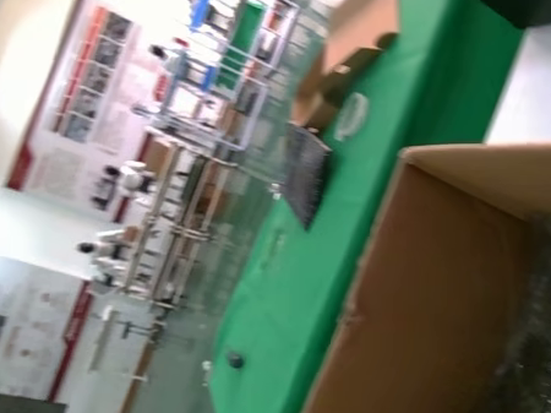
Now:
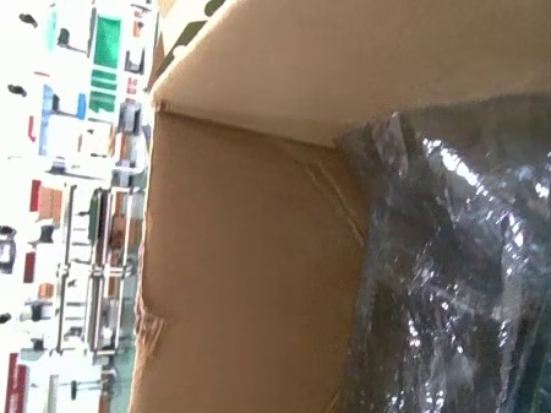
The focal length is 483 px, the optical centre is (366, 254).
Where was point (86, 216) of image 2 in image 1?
[184, 177]
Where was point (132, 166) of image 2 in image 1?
[235, 142]
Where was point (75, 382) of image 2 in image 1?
[129, 324]
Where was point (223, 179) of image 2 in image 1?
[432, 222]
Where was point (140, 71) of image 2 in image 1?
[267, 59]
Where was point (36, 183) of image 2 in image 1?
[149, 135]
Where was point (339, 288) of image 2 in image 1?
[486, 328]
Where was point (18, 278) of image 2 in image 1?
[109, 217]
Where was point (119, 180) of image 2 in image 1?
[219, 152]
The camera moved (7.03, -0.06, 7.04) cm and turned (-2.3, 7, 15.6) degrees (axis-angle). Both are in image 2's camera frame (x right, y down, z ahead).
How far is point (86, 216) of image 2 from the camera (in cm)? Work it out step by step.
Match in image 1: (184, 177)
Lens distortion: small
Without the rotation = (184, 177) rotated by (2.3, -7, -15.6) degrees = (94, 216)
Shift in x = 94 − 86 = 8 px, too small to triangulate
Depth ≈ 631.6 cm
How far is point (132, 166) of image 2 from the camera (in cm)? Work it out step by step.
Match in image 1: (235, 142)
Lens distortion: small
Without the rotation = (235, 142) rotated by (2.3, -7, -15.6) degrees = (138, 166)
Shift in x = 138 − 132 = 6 px, too small to triangulate
Depth ≈ 644.8 cm
